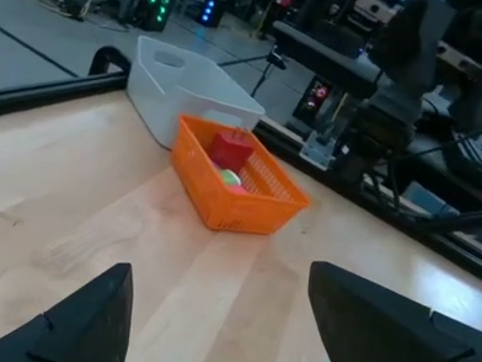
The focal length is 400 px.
the orange basket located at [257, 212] horizontal side vs hand = right
the orange basket distance along gripper axis = 0.278 m
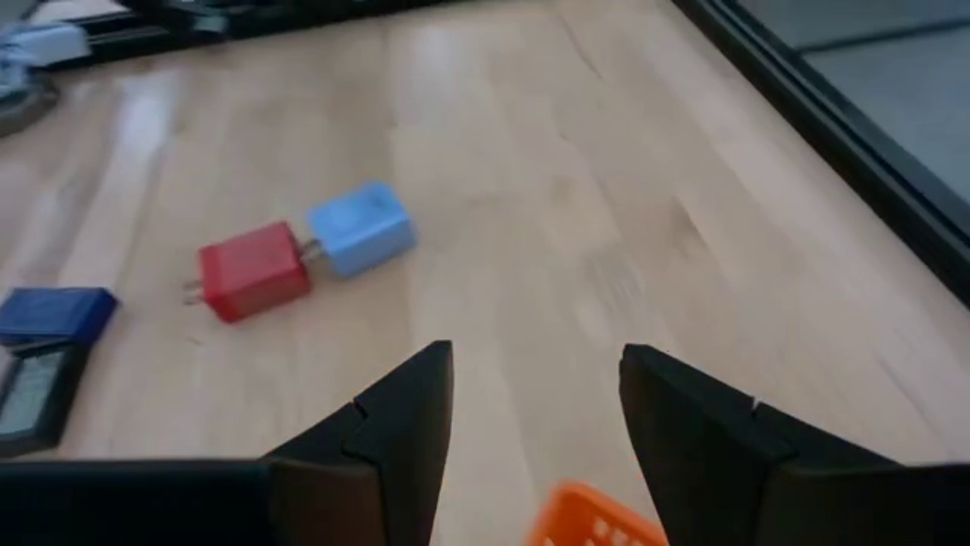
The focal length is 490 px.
the cube located at [361, 228] horizontal side vs hand = left
the cube located at [361, 228] distance along gripper axis = 0.195 m
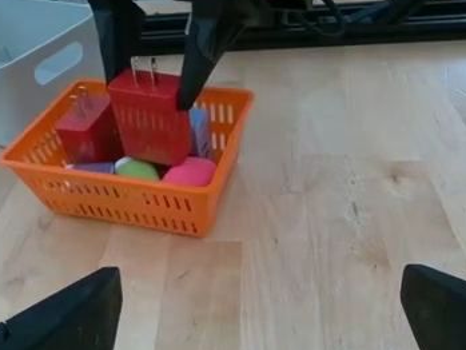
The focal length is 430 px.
the basket located at [119, 199] horizontal side vs hand = left
the red plug block located at [152, 122] distance along gripper axis = 0.194 m
